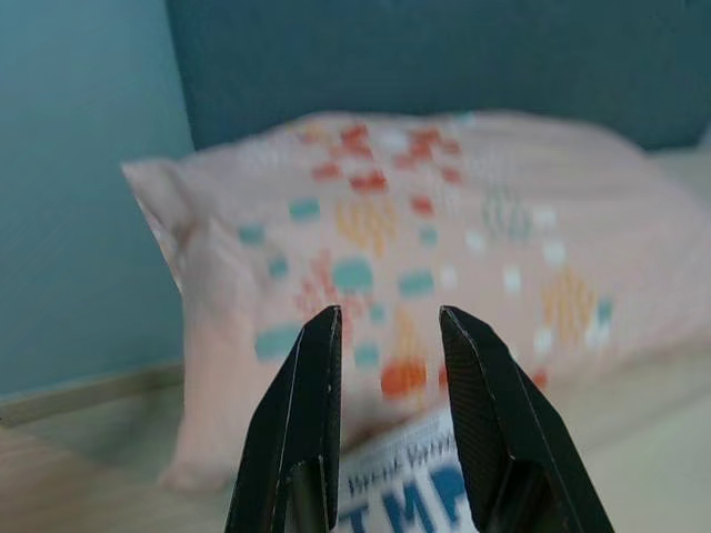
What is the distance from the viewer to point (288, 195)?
393 mm

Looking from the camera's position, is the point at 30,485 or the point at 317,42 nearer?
the point at 317,42

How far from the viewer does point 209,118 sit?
0.49m

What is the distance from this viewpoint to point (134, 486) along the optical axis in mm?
797

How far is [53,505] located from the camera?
779 millimetres

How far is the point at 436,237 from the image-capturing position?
0.36 m

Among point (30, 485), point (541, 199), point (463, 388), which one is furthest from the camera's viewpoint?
point (30, 485)

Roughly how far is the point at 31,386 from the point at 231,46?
72.2 centimetres

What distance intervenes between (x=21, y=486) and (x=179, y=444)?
27.84 inches

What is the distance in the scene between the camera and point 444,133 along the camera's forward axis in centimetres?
50.2

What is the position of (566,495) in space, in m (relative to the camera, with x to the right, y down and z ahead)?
(0.030, 0.033, 0.064)

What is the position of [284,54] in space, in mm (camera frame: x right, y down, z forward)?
(-75, -213, 468)

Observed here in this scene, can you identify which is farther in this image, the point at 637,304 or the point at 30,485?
the point at 30,485

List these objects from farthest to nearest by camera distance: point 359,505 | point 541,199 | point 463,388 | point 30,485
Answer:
point 30,485, point 541,199, point 359,505, point 463,388

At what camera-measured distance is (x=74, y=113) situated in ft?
1.71

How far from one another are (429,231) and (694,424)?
29.0 cm

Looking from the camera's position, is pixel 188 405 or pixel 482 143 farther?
pixel 482 143

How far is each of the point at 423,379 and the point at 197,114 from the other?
1.197ft

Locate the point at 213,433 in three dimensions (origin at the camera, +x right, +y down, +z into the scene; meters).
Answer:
(-0.100, 0.120, 0.313)

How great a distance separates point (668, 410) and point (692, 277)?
0.12 metres

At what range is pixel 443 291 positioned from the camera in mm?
340

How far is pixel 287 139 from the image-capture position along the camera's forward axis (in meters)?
0.48

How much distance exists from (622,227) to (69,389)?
91.3 cm
